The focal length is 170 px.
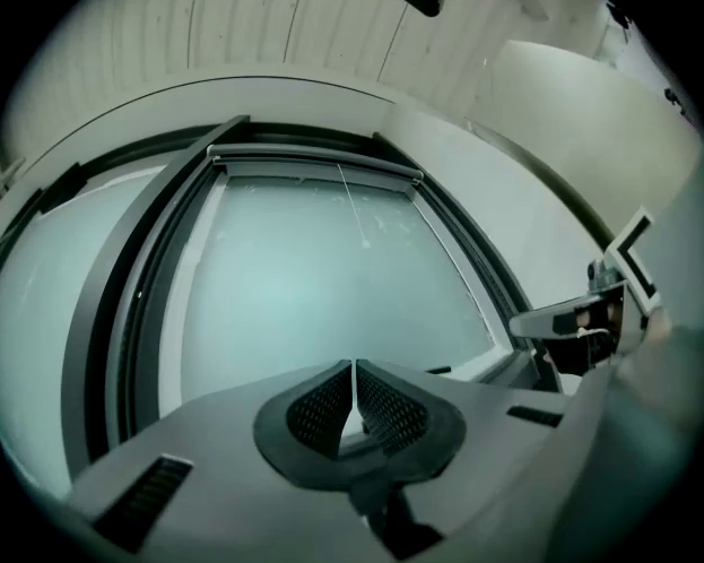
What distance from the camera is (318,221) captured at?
455mm

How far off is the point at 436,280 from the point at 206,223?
2.086 feet

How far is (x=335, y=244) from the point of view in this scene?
42.1cm

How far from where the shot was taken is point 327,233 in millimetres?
437

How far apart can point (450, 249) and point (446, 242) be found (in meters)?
0.029

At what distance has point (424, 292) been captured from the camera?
1.363ft

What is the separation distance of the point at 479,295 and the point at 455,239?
0.202 meters

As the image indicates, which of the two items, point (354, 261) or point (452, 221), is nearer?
point (354, 261)

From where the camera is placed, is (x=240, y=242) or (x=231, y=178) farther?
(x=231, y=178)

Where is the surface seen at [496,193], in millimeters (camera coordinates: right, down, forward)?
(465, -283, 416)

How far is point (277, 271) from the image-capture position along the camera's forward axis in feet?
1.107

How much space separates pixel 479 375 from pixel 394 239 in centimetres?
42.2

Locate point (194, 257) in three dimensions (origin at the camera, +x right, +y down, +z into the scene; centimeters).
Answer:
(-34.0, -5.3, 29.1)

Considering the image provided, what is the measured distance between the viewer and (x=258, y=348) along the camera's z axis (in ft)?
0.826

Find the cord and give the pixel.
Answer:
(365, 243)

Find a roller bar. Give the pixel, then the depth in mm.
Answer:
(318,155), 496 mm

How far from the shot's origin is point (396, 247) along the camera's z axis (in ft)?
1.582

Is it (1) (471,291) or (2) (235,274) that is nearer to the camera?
(2) (235,274)

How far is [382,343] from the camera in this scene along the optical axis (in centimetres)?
31.5
